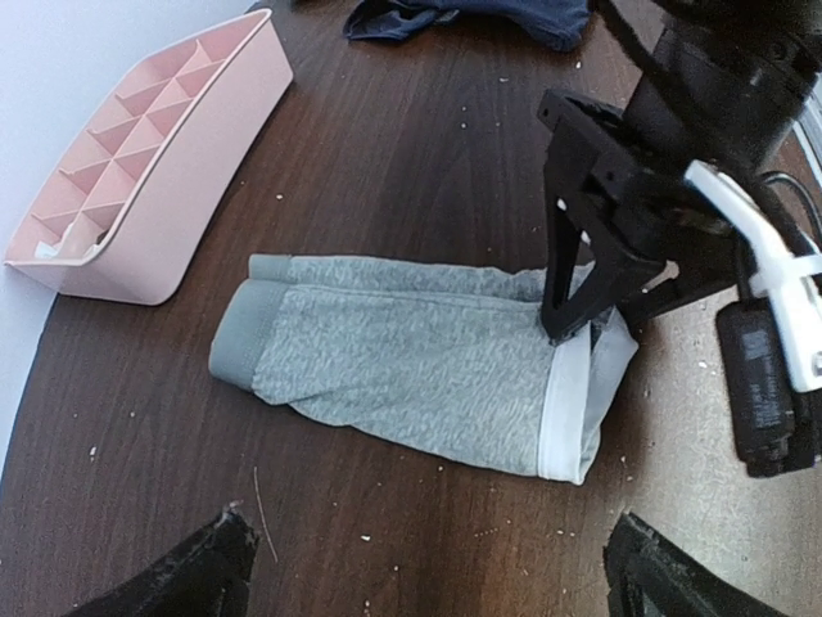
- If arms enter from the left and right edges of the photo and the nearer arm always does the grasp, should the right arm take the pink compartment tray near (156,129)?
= no
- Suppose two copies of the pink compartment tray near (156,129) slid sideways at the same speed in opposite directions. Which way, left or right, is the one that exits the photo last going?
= right
